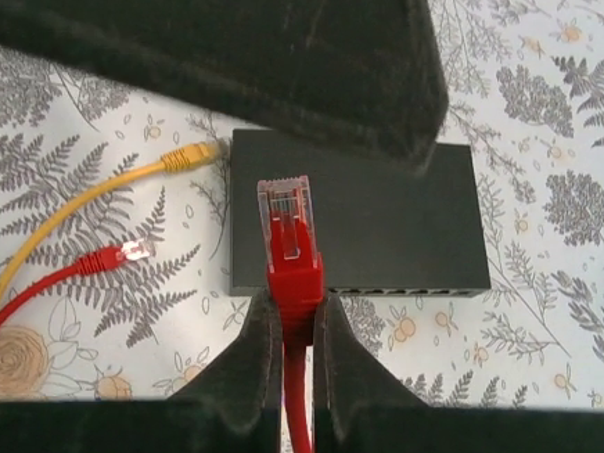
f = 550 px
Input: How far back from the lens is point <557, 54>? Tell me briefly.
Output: About 44.6 cm.
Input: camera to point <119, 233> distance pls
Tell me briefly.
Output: Close to 32.5 cm.
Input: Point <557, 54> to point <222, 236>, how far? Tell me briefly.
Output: About 31.8 cm.
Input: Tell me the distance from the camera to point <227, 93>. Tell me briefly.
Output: Roughly 5.6 cm from the viewpoint.
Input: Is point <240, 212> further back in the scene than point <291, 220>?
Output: Yep.
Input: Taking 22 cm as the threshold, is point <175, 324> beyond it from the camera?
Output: Yep.
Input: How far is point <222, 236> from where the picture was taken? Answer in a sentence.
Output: I'd estimate 33.6 cm.
